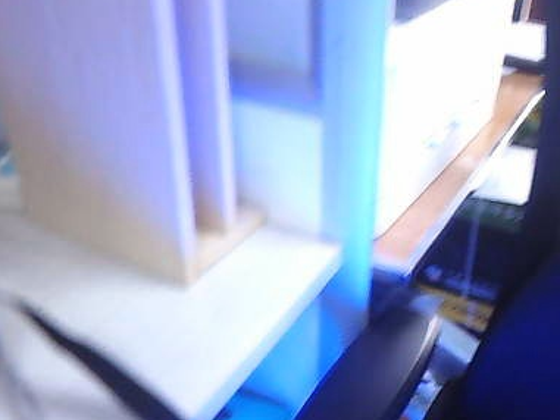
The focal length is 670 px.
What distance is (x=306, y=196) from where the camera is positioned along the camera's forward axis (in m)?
0.65

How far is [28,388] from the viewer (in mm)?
494

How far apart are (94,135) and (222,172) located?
4.27 inches

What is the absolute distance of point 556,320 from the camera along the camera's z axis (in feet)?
2.15

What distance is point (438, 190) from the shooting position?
33.15 inches

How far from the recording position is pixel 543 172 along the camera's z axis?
71.5 cm

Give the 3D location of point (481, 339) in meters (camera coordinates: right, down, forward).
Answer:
(0.236, 0.152, 0.758)

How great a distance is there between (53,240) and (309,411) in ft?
0.95

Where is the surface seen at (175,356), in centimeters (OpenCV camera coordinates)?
(-8.1, 11.4, 52.3)

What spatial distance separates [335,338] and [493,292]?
713 millimetres

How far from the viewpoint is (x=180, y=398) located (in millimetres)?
486

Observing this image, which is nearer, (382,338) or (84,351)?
(84,351)

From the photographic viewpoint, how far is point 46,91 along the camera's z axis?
58.8 centimetres

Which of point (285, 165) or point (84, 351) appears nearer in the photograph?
point (84, 351)

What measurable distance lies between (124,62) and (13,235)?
0.24 m

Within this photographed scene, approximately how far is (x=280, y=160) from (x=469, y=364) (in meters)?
0.35

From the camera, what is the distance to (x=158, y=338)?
1.768ft

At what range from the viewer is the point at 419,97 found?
0.73 m

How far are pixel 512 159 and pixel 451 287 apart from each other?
29.2cm

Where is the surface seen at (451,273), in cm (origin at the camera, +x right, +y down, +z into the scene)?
(35.8, 13.2, 136.0)
